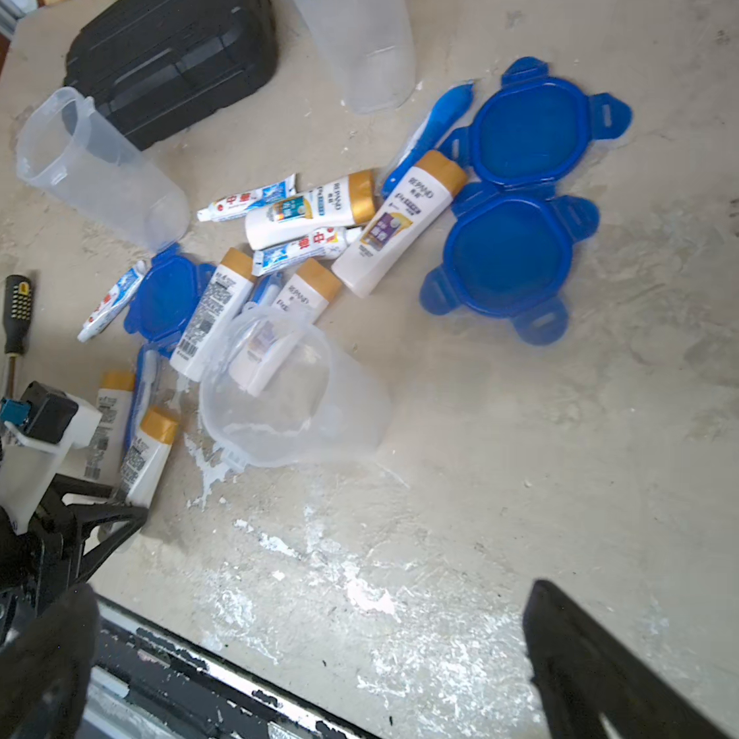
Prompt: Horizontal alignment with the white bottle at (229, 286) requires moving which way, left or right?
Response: left

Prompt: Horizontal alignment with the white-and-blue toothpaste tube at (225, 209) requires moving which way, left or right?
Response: left

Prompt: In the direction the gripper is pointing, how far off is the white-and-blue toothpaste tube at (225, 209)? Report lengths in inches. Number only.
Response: 15.3

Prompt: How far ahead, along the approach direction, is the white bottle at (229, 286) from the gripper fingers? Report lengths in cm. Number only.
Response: 32.7

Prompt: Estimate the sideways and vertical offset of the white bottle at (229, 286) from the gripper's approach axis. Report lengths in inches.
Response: 2.9 to the left / 1.6 down

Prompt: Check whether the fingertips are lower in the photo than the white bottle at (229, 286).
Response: yes

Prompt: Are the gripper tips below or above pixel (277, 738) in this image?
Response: above

